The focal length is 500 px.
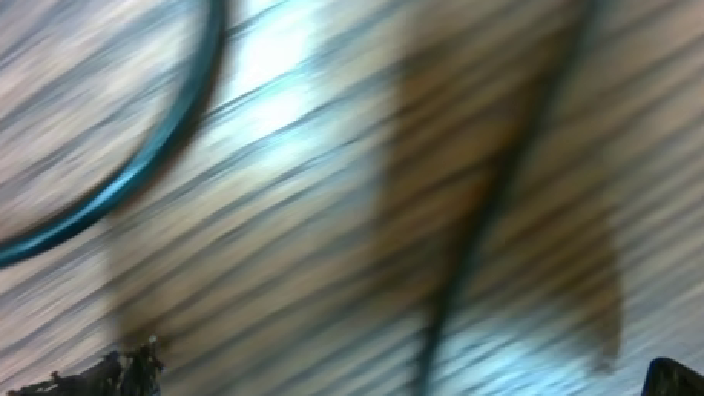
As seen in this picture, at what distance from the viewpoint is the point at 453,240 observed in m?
0.098

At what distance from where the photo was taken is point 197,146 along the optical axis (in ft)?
0.315

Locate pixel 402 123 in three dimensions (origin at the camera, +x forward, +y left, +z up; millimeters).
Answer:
(92, -10, 14)

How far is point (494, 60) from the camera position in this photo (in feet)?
0.290

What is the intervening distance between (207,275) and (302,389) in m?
0.032

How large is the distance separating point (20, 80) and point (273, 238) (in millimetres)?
53

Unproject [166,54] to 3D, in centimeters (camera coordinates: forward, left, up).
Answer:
(9.2, 3.3, 2.6)

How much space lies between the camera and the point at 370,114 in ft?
0.303

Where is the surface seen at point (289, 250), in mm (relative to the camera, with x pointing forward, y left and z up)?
(101, 12, -11)

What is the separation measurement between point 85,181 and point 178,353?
0.039 metres

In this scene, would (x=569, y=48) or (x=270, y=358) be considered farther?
(x=270, y=358)

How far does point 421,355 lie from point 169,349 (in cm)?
5.3

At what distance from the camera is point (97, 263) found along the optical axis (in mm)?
104

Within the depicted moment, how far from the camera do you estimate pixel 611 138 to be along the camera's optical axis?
9.0 centimetres

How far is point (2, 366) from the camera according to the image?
4.39 inches

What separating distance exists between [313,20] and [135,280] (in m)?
0.062

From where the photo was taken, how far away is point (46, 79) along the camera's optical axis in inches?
3.74

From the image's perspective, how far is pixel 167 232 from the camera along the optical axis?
10.1cm

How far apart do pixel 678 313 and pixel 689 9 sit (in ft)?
0.201
